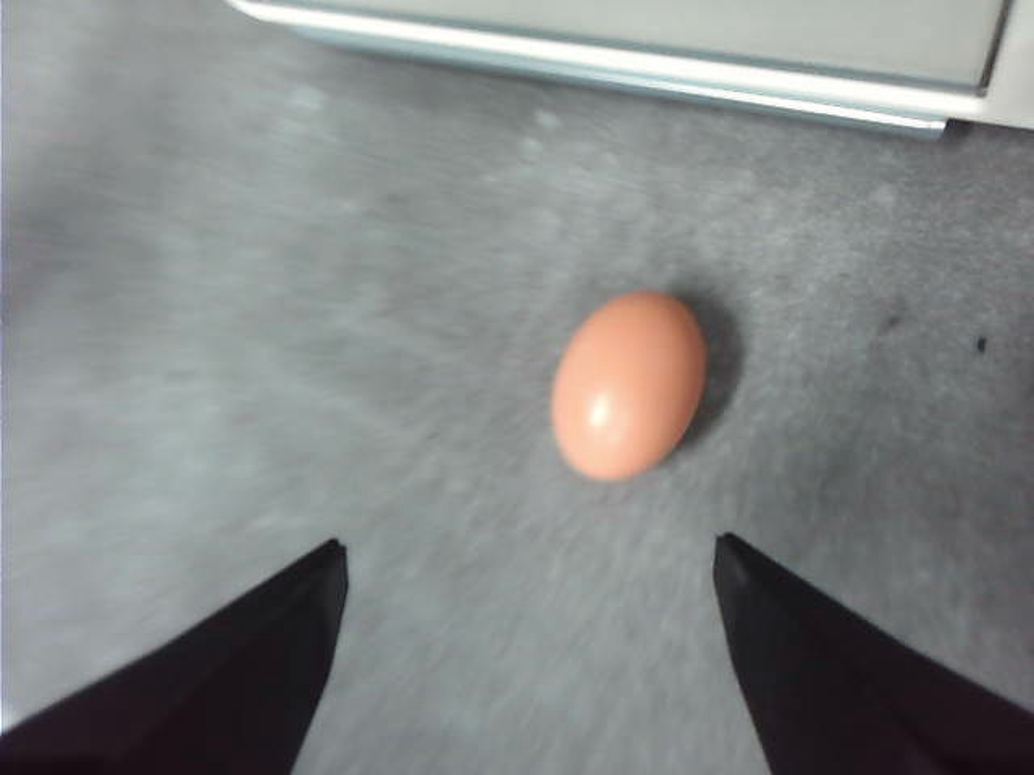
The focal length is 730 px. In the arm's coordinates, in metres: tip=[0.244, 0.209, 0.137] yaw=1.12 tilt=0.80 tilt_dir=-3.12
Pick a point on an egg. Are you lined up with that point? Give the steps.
Egg: at (627, 385)
Where the gripper would land if it went straight down: (689, 592)
Error right in the image ≈ -0.006 m
Error up in the image ≈ 0.055 m
Image right, in the arm's axes = (cos(yaw), sin(yaw)) = (cos(1.12), sin(1.12)) = (0.436, 0.900)
Image up, in the arm's axes = (-sin(yaw), cos(yaw)) = (-0.900, 0.436)
Move = error right · image right + error up · image up = -0.006 · (0.436, 0.900) + 0.055 · (-0.900, 0.436) = (-0.052, 0.019) m
New position = tip + move = (0.244, 0.209) + (-0.052, 0.019) = (0.192, 0.228) m
Distance to move = √((-0.052)² + 0.019²) = 0.055 m
Lined up (within 0.02 m)? 0.055 ≥ 0.02, so no
